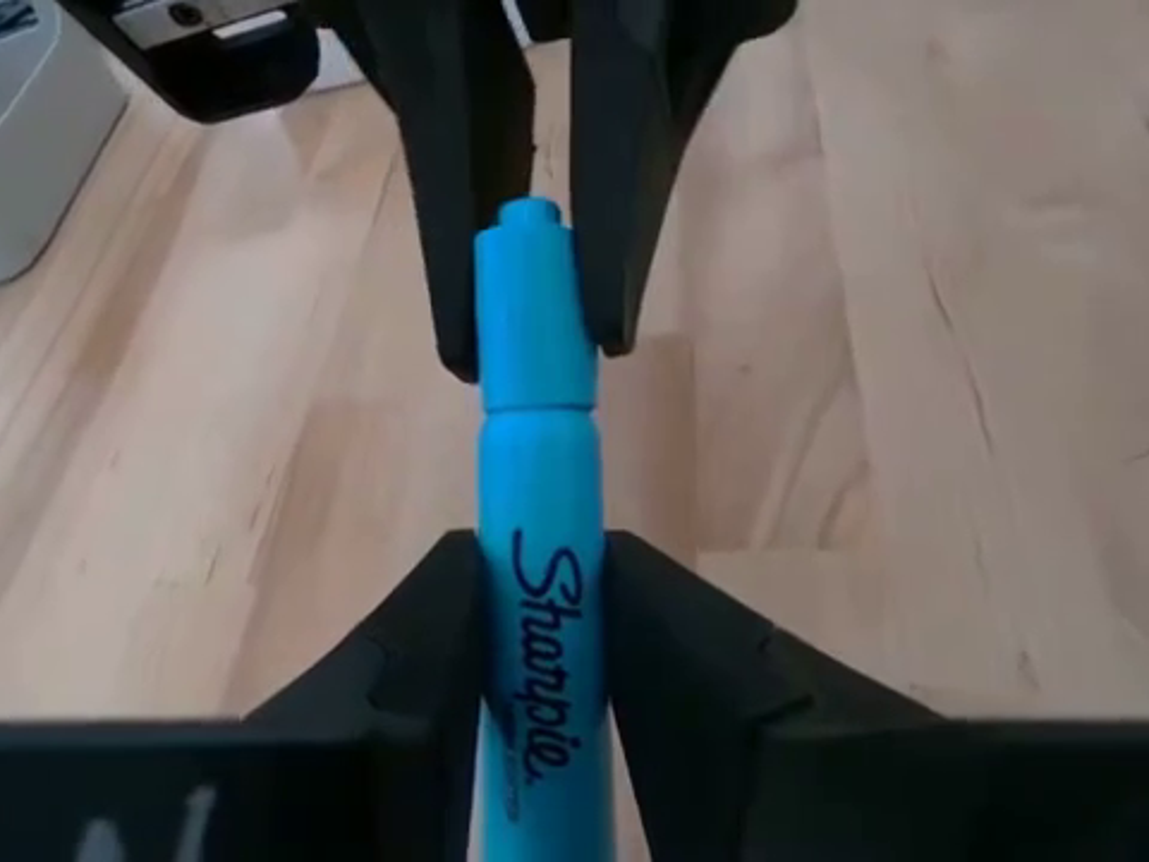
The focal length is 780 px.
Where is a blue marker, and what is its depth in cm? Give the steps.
Pixel: (546, 767)
Opposite edges: (480, 532), (602, 529)
Span in the image = sqrt((602 - 480)^2 + (532 - 529)^2) = 122 px
Physical span: about 1.5 cm
Distance from the camera = focal length * physical span / span in the image = 780 * 1.5 / 122 = 9.6 cm
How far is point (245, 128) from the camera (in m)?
0.437
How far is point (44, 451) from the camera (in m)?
0.332
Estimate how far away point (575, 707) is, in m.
0.092
